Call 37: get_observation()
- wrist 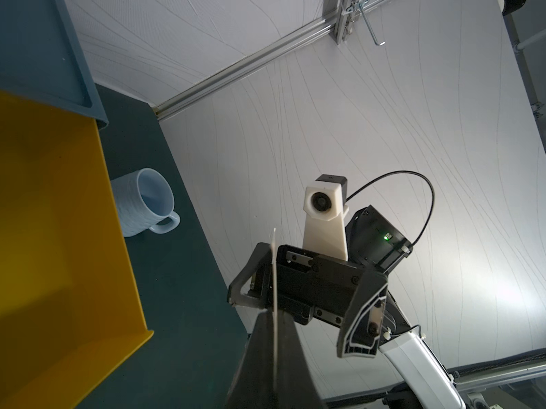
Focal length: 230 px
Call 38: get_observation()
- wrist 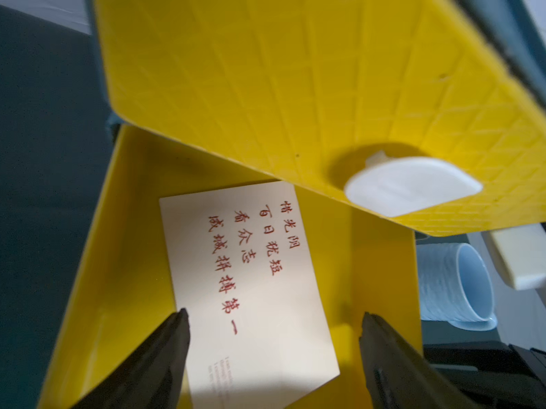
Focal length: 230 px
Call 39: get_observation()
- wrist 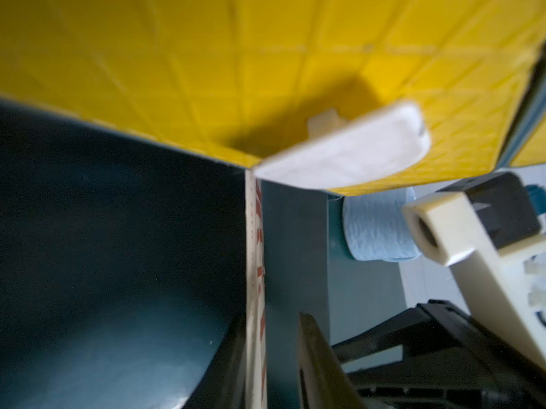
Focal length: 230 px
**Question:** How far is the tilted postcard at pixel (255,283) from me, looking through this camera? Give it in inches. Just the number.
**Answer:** 4.3

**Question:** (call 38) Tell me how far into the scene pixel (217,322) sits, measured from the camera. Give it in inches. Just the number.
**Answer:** 5.5

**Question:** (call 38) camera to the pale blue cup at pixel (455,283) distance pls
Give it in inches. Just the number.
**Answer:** 10.9

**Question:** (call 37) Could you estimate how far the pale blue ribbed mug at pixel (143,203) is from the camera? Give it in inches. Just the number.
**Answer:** 14.7

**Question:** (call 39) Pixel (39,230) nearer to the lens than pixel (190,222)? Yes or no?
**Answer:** yes

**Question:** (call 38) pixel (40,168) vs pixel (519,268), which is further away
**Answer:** pixel (40,168)

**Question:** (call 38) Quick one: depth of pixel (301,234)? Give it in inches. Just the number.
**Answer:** 7.0

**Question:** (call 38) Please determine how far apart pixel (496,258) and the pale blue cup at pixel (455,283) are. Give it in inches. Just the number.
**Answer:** 7.9

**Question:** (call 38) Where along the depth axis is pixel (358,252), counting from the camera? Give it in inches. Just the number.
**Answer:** 7.3

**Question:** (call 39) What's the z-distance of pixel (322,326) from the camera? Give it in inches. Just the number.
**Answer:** 5.4

